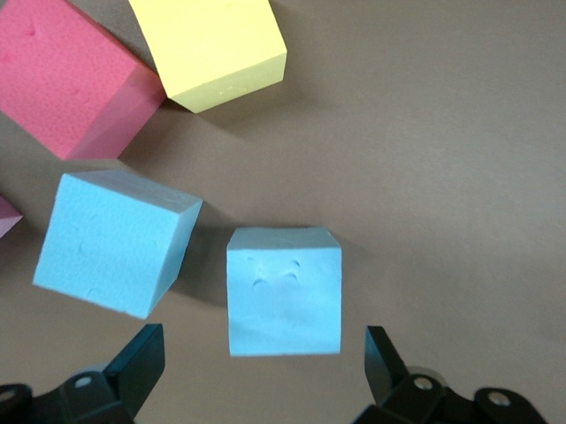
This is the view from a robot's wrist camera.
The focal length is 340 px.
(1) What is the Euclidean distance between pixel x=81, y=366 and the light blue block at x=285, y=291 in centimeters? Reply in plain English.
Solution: distance from pixel x=81, y=366 to the light blue block at x=285, y=291 is roughly 17.5 cm
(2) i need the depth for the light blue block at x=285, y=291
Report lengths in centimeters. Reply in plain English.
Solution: From where the picture was taken, the light blue block at x=285, y=291 is about 17.8 cm away.
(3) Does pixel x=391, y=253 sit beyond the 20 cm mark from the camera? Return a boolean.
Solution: True
